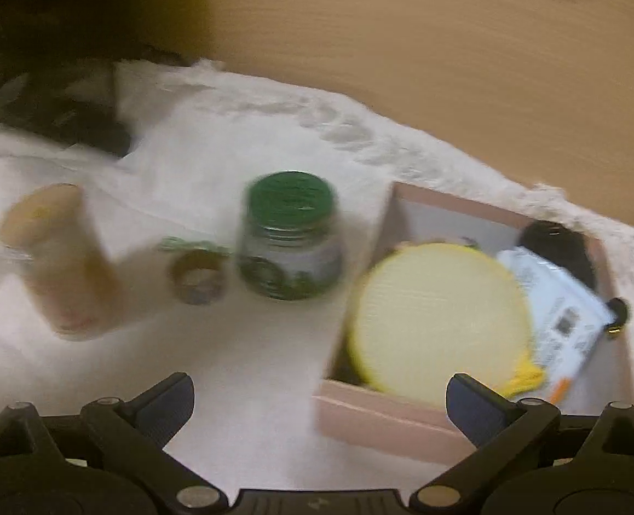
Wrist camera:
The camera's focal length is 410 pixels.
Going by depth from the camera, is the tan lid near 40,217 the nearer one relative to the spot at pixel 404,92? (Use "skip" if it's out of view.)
yes
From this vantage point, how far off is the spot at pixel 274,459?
~21.9 cm
